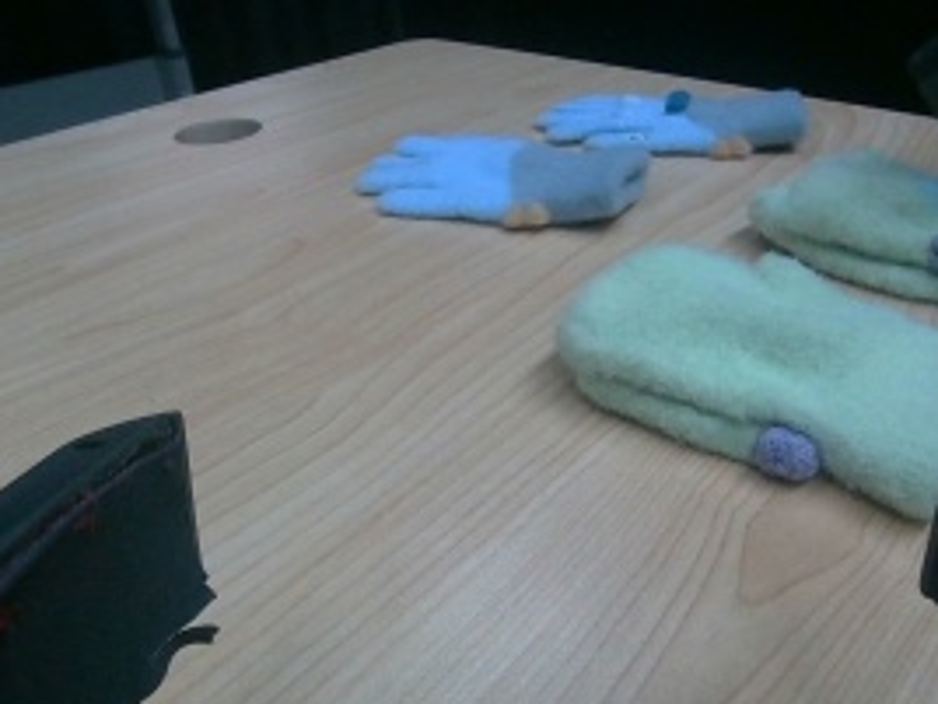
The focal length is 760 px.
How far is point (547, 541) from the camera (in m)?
0.175
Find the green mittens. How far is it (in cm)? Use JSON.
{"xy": [782, 359], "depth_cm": 19.6}
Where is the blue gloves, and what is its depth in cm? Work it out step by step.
Pixel: (509, 176)
Opposite edges: (362, 172), (642, 190)
Size in the image = √((642 - 362)² + (190 - 172)²) = 281 px
True size ≈ 13.0 cm
Depth = focal length × true size / size in the image = 760 × 13.0 / 281 = 35.2 cm
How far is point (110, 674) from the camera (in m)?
0.072
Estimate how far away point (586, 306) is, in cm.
21.0
